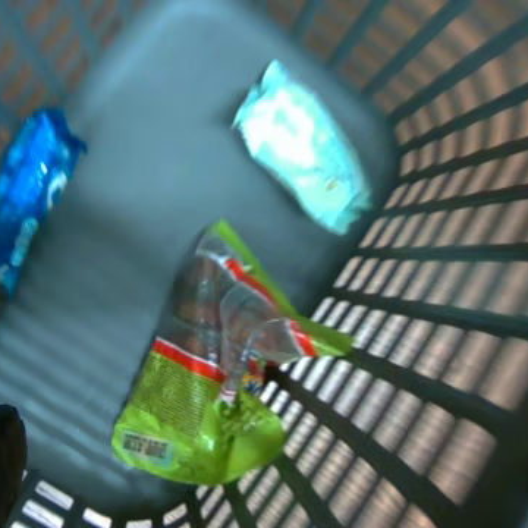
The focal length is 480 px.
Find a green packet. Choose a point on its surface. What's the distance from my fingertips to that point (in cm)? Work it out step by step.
Where the fingertips would meet: at (264, 434), depth ≈ 9.5 cm
Green packet: at (200, 433), depth ≈ 30.1 cm
Forward = object depth - fingertip depth = 30.1 - 9.5 = 20.6 cm
Right of the fingertips ≈ -4.2 cm
Down from the fingertips ≈ 7.2 cm
Total distance = sqrt(forward^2 + right^2 + down^2) = sqrt(20.6^2 + (-4.2)^2 + 7.2^2) = 22.2 cm
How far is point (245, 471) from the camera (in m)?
0.289
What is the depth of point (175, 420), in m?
0.308
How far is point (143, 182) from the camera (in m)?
0.339
